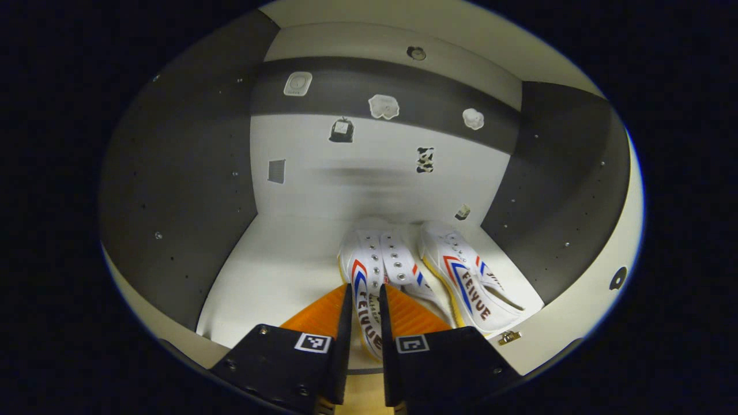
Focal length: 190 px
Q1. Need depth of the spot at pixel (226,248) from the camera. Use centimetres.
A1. Close to 19.7 centimetres.

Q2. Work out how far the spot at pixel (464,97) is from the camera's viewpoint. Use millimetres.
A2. Roughly 217 millimetres.

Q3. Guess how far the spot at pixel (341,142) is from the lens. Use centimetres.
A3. It's roughly 26.2 centimetres from the lens.

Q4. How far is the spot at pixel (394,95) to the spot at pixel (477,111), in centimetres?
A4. The distance is about 14.8 centimetres.

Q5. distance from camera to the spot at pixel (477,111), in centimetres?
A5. 23.0 centimetres.

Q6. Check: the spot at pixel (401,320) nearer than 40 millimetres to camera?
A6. No

